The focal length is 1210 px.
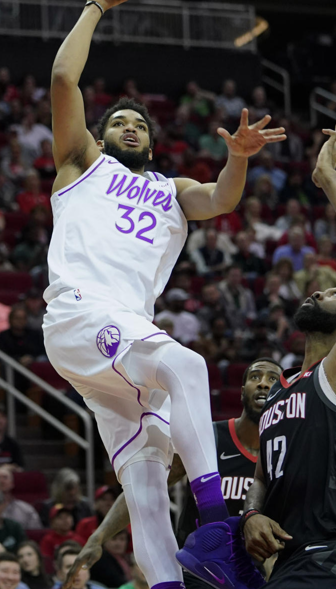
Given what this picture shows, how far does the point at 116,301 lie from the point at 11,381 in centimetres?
720

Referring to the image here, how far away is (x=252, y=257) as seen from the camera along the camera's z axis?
49.0ft

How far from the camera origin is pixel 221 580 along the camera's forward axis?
416 cm

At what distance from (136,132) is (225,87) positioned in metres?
14.5

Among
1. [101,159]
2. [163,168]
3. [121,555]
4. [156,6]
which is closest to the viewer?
[101,159]

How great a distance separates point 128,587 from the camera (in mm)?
8484

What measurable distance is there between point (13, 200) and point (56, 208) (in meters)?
10.0

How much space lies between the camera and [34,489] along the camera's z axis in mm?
10592

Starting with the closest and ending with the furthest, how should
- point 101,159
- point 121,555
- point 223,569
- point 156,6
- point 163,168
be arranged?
1. point 223,569
2. point 101,159
3. point 121,555
4. point 163,168
5. point 156,6

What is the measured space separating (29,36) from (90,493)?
405 inches

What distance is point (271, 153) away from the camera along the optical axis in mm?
18659

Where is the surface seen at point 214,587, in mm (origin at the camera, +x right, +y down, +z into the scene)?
(174, 1105, 4577)

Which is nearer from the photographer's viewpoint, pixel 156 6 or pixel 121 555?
pixel 121 555

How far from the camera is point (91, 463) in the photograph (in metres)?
10.8

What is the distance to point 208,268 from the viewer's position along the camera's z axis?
14.6 m

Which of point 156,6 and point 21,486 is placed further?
point 156,6

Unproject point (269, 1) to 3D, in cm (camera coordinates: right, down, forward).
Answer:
(210, -609, 2500)

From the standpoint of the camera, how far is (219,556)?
13.6ft

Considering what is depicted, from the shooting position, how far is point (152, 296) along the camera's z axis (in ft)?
15.6

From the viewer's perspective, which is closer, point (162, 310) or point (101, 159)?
point (101, 159)

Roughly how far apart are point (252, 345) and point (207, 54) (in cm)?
868

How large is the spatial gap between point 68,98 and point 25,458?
23.8 feet

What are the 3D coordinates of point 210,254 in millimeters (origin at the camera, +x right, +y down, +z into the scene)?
(515, -488, 14659)
